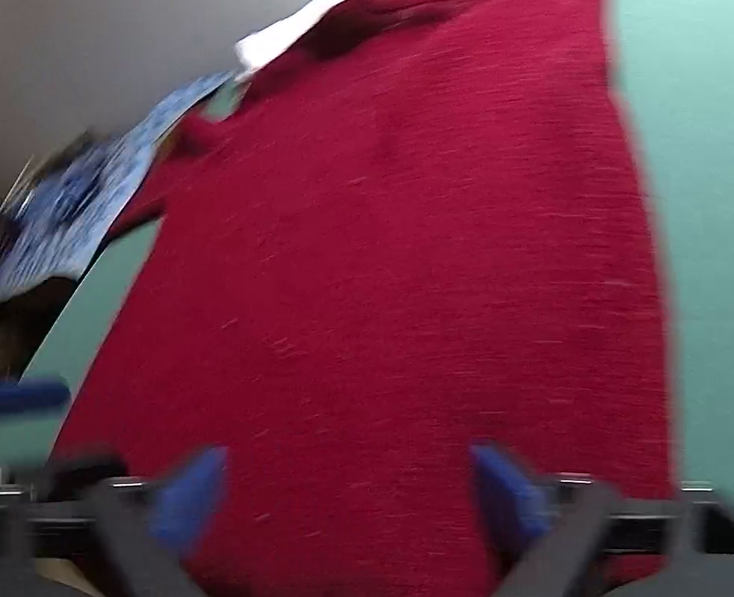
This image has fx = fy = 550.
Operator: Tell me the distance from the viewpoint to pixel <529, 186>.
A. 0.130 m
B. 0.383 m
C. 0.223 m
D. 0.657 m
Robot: C
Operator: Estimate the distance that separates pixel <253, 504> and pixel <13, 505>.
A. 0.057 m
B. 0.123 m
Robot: B
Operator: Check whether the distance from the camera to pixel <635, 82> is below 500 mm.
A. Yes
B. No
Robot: A
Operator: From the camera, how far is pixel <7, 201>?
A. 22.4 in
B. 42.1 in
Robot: B
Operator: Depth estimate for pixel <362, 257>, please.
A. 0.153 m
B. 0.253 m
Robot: B
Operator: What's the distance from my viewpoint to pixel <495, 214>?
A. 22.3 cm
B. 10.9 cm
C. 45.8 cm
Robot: A
